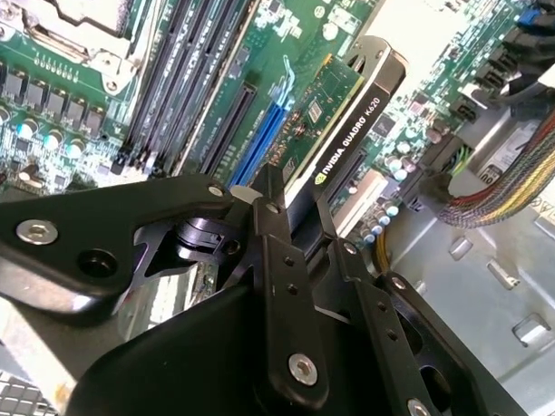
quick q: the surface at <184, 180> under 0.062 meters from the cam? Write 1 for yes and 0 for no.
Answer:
0
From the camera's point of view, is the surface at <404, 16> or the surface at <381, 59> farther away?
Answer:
The surface at <404, 16>
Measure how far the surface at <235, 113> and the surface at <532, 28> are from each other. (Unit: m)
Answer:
0.172 meters
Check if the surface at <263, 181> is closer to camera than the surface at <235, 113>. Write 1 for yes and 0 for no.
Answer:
1
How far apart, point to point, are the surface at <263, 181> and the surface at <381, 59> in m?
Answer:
0.058 meters
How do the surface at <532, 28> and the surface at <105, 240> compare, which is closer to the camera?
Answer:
The surface at <105, 240>
